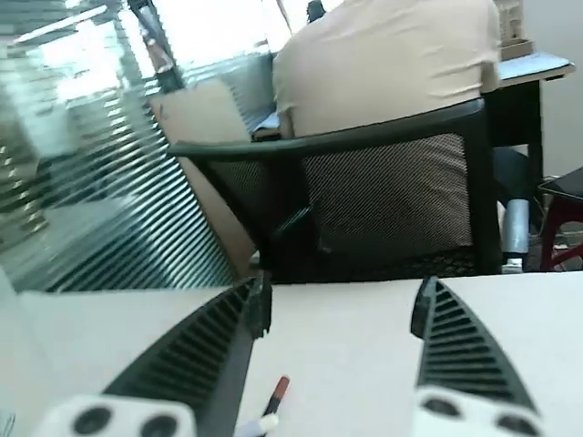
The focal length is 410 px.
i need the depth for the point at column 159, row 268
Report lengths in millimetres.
about 1013 mm
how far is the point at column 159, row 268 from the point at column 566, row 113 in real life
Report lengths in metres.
about 1.538 m
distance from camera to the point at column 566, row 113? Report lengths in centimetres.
about 154.3 cm
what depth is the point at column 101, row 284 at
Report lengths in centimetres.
about 87.2 cm
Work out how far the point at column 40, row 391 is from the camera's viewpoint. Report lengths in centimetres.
about 49.9 cm
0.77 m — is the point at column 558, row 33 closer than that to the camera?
no
